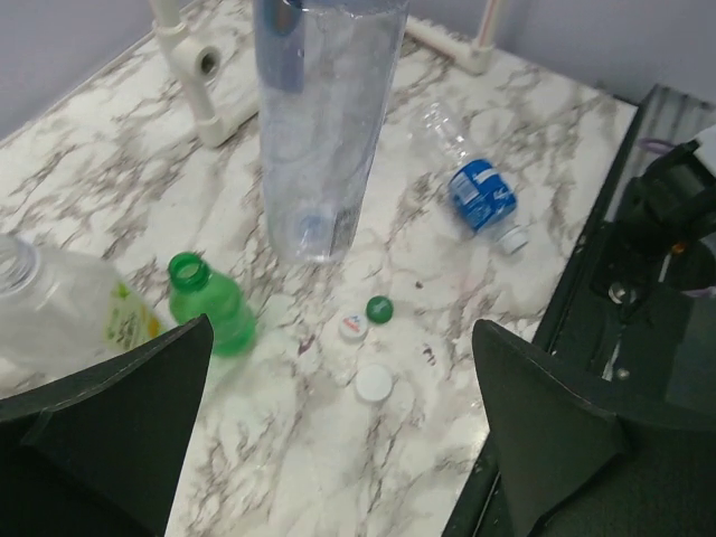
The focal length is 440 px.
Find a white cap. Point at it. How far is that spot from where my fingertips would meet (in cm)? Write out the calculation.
Where the fingertips would meet: at (341, 329), depth ≈ 14.9 cm
White cap: at (374, 379), depth ≈ 45.3 cm
Forward = object depth - fingertip depth = 45.3 - 14.9 = 30.4 cm
Right of the fingertips ≈ 2.0 cm
Down from the fingertips ≈ 9.0 cm
Total distance = √(forward² + right² + down²) = √(30.4² + 2.0² + 9.0²) = 31.8 cm
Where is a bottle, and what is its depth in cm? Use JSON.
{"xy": [327, 53], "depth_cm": 15.4}
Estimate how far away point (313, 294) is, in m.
0.503
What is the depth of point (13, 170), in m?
0.562
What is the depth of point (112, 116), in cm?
61.2
